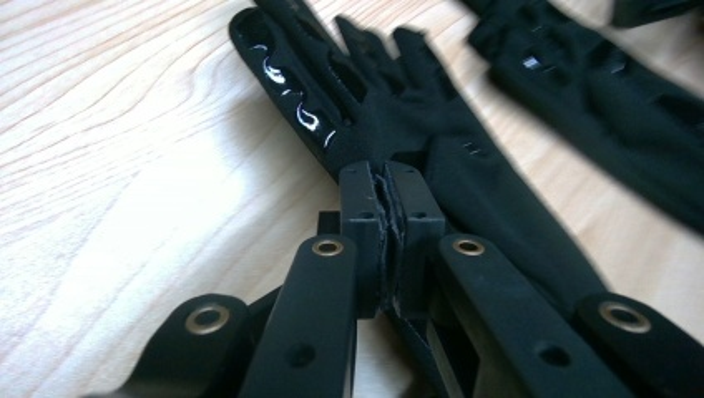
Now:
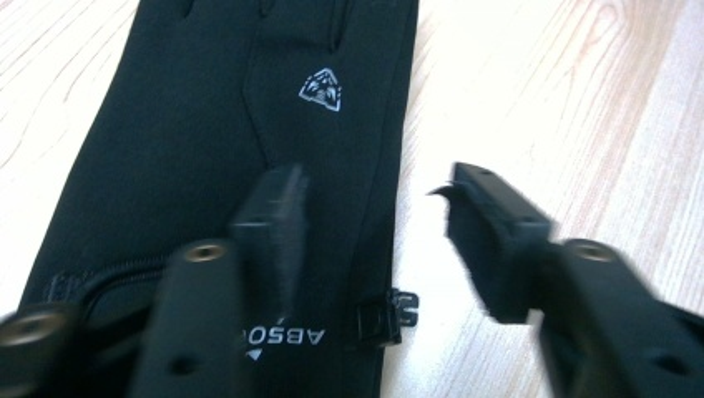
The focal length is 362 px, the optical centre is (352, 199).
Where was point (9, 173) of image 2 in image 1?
[126, 125]
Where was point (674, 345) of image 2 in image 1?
on the gripper
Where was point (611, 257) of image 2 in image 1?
on the gripper
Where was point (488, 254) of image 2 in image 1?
on the gripper
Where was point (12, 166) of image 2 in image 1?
[131, 120]
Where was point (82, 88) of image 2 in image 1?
[209, 67]
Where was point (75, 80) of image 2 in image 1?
[204, 58]
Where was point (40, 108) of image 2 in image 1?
[168, 74]
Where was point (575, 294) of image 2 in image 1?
on the gripper
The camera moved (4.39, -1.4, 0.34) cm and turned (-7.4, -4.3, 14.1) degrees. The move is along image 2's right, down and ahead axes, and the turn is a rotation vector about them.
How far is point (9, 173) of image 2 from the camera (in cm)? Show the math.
Match in image 1: (126, 125)
Lens distortion: small
Without the rotation = (126, 125) rotated by (7.4, 4.3, -14.1) degrees = (141, 134)
Shift in x = 141 − 9 = 132 px
Pixels from centre = 141 − 352 = -211 px
Depth = (focal length × move right − pixels from centre × move ahead) ÷ shift = (362 × 4.39 − (-211) × 0.34) ÷ 132 = (1589.18 − (-71.74)) ÷ 132 = 1660.92 ÷ 132 = 12.6 cm
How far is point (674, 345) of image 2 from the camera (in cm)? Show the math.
Match in image 1: it moves with the camera, so can't triangulate
Depth ≈ 5.1 cm
